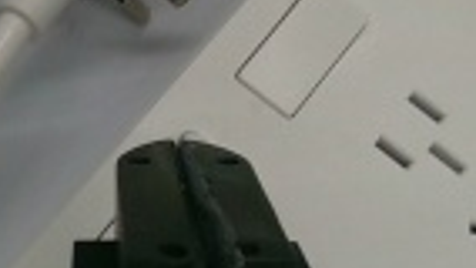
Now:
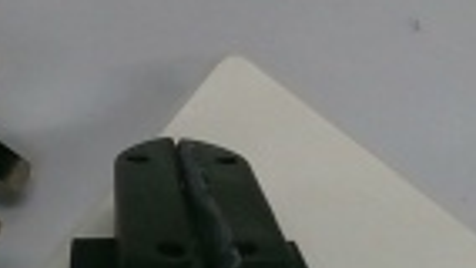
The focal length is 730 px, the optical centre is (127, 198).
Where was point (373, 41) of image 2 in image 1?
out of view
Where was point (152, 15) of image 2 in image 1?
out of view
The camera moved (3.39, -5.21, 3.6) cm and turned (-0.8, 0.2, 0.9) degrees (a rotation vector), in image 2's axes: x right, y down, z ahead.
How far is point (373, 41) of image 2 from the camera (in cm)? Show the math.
Match in image 1: out of view, so can't triangulate
Depth ≈ 15.6 cm
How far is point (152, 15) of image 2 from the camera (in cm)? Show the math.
Match in image 1: out of view, so can't triangulate
Depth ≈ 15.1 cm
